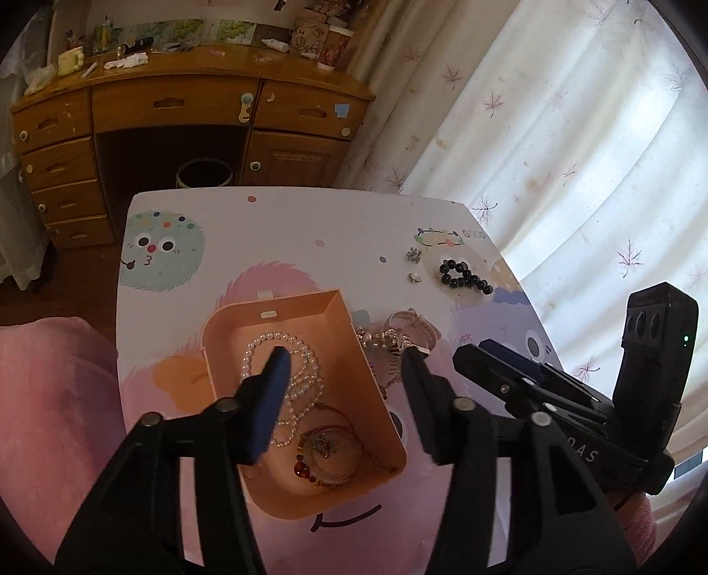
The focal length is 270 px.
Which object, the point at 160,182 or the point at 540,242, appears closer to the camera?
the point at 540,242

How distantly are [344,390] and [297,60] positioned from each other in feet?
3.456

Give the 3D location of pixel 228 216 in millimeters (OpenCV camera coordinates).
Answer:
(-152, -78, 322)

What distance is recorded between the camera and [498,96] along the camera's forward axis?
0.438 meters

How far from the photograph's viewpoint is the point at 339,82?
0.692m

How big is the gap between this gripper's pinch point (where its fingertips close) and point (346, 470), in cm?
15.7

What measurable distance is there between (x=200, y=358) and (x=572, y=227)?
63.7 centimetres

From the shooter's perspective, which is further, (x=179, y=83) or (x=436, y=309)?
(x=179, y=83)

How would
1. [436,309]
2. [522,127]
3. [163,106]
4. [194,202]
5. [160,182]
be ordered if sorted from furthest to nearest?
[160,182], [163,106], [522,127], [436,309], [194,202]

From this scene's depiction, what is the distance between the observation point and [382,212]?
0.450 meters

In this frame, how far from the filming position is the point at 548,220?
44.3 centimetres

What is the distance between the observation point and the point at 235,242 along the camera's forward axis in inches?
11.98

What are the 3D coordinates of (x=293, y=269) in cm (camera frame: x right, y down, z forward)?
(-6.3, -0.9, 31.5)

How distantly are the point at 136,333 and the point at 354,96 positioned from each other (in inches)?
32.24

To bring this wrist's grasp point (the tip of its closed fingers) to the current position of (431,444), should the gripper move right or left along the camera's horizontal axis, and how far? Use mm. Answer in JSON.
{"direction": "right", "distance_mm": 26}

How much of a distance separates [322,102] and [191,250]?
0.652 m

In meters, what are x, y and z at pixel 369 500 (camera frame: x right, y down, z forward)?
(0.022, 0.210, 0.191)

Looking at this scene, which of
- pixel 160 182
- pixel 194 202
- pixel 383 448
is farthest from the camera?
pixel 160 182

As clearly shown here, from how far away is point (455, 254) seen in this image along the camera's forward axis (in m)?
0.465

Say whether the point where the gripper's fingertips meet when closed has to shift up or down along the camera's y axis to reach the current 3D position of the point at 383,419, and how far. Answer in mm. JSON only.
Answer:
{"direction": "down", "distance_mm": 88}

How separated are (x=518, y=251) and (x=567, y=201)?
16.6 cm

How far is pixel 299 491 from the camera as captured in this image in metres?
0.177

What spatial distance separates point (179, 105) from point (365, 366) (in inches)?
30.58

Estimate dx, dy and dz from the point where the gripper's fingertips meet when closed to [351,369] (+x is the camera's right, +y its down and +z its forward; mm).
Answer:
(5, 51, 113)

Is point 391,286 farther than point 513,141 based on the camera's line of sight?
No

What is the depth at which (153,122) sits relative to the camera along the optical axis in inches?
20.49

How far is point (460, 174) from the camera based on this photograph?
0.604 meters
